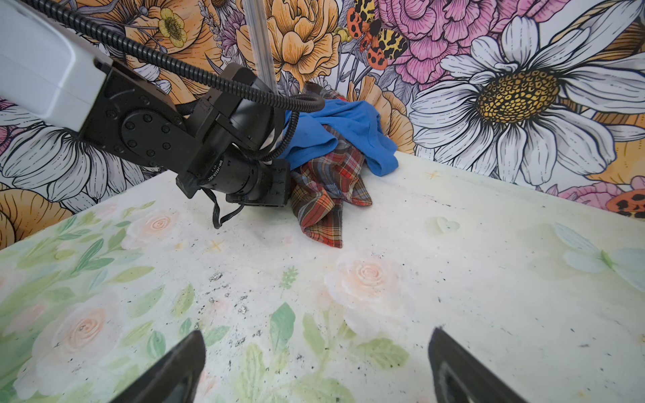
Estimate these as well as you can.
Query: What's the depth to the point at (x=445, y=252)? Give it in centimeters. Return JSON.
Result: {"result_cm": 32.4}
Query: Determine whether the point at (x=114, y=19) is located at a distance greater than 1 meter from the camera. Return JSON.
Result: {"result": false}
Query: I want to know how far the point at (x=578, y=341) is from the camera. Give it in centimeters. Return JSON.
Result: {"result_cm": 23.4}
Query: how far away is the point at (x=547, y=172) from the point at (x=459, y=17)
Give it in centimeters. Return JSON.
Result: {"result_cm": 29.3}
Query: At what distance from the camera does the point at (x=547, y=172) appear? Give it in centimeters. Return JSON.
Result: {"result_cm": 40.1}
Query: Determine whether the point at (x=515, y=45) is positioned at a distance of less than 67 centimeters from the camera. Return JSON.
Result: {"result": true}
